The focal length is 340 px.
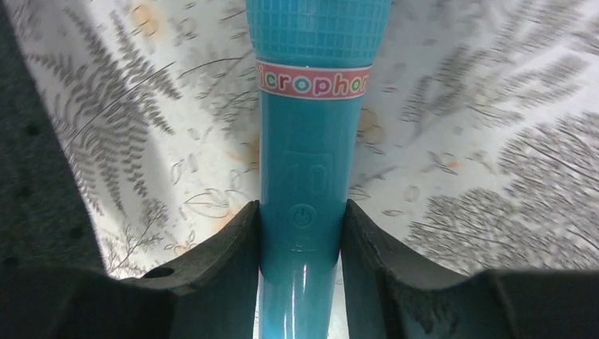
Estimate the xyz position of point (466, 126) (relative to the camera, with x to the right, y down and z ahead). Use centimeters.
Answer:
(6.3, -1.6, 12.8)

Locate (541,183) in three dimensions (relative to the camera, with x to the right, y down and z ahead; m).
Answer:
(0.091, 0.005, 0.127)

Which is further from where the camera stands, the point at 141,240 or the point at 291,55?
the point at 141,240

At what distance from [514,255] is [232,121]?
0.439 ft

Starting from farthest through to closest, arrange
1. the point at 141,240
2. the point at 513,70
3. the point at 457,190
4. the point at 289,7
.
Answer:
the point at 141,240 > the point at 457,190 > the point at 513,70 > the point at 289,7

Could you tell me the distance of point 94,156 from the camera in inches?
7.59

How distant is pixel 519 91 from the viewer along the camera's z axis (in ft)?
0.389

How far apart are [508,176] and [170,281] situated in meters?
0.124

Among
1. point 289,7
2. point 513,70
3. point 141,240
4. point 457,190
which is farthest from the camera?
point 141,240

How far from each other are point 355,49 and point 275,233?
67mm

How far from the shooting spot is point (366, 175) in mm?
147

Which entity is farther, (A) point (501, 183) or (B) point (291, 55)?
(A) point (501, 183)

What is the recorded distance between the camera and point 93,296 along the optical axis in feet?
0.115

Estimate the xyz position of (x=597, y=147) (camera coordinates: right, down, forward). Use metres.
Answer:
(0.104, -0.008, 0.117)

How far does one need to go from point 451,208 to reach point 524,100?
0.049 m

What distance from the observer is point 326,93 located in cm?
10.0

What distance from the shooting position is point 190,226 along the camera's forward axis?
0.189m

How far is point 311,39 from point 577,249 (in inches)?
5.12

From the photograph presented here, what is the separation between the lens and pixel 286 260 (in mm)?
125

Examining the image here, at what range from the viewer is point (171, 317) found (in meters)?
0.051

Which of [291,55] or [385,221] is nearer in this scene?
[291,55]

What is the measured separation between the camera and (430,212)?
0.144 metres

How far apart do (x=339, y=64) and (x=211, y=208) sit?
0.370ft
